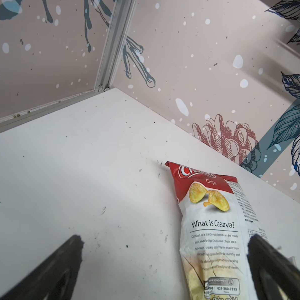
The left-right offset of the bag at (213, 234) with respect to the end effector is 6.7 cm to the right.
